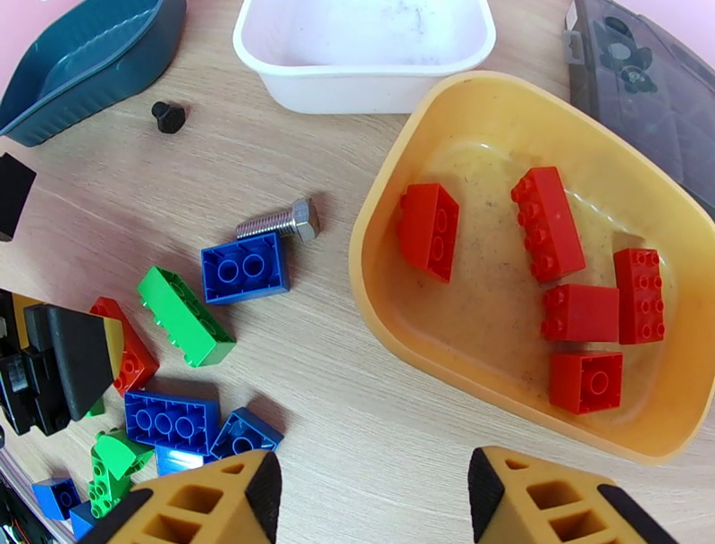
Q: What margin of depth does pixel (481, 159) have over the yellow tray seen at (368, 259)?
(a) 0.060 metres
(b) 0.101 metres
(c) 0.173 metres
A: a
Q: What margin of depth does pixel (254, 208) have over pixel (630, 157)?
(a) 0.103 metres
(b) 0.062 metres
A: b
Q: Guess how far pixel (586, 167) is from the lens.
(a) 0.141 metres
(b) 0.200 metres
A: b
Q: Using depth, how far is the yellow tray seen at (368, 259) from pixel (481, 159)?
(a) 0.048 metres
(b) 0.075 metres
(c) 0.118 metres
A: c
